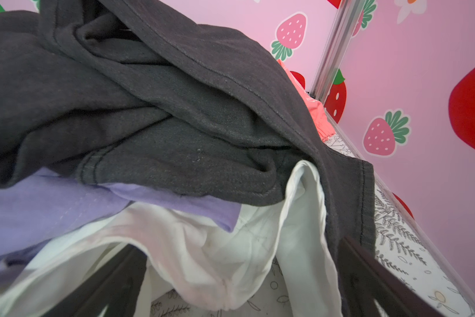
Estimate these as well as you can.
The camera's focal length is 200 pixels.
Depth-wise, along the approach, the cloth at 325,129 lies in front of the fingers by 9.7 in.
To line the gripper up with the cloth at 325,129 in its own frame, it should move 5.9 in right and 2.1 in down.
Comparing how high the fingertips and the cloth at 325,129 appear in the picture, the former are lower.
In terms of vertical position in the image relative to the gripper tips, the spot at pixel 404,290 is further down.
